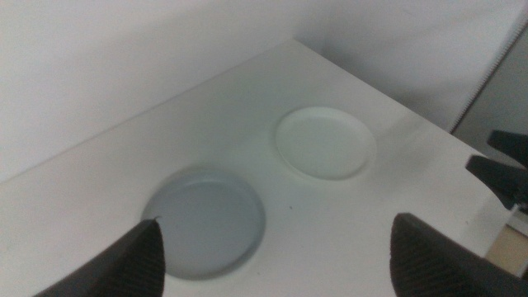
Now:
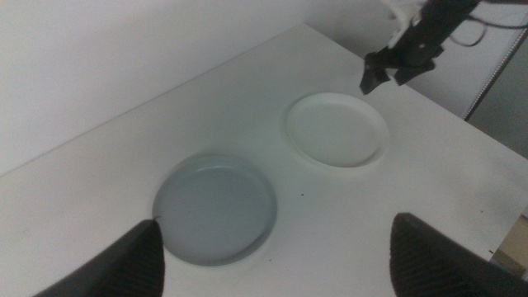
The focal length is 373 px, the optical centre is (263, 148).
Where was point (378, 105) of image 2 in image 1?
[365, 118]
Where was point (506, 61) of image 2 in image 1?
[489, 76]
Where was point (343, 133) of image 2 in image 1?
[331, 146]
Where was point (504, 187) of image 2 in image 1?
[488, 199]
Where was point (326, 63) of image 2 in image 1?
[314, 77]
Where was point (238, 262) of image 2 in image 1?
[226, 276]
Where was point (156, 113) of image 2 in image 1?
[146, 127]
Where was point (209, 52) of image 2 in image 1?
[200, 66]
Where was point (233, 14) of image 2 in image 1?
[223, 30]
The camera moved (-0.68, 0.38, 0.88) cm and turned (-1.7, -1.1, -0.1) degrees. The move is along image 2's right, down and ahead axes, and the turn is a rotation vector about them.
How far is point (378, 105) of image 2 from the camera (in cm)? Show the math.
In image 1: (365, 118)
Lens distortion: small
Corrected for the turn = (365, 118) rotated by (1.7, 1.1, 0.1) degrees = (373, 107)
Shift in x = 373 - 378 = -5 px, too small to triangulate
Depth ≈ 75.7 cm
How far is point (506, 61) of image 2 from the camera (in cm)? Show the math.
In image 1: (489, 76)
Lens distortion: small
Corrected for the turn = (489, 76) rotated by (1.7, 1.1, 0.1) degrees = (500, 64)
Shift in x = 500 - 506 = -6 px, too small to triangulate
Depth ≈ 75.2 cm
